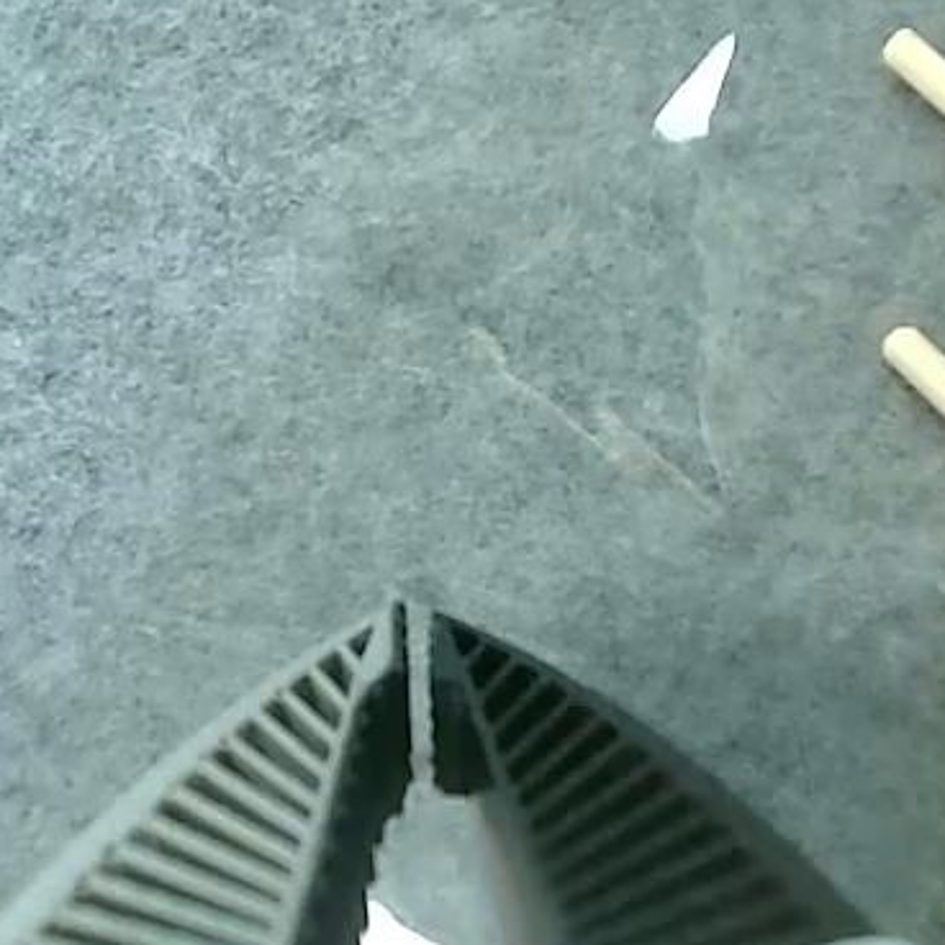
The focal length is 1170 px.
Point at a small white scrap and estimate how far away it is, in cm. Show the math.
Location: (697, 88)
Endpoints: (673, 142), (727, 34)
Apparent span = sqrt((727 - 673)^2 + (142 - 34)^2) = 121 px
Real span: about 1.6 cm
Depth = focal length * real span / apparent span = 1170 * 1.6 / 121 = 15.5 cm
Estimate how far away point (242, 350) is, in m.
0.159
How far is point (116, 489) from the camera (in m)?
0.158
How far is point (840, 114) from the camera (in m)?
0.153
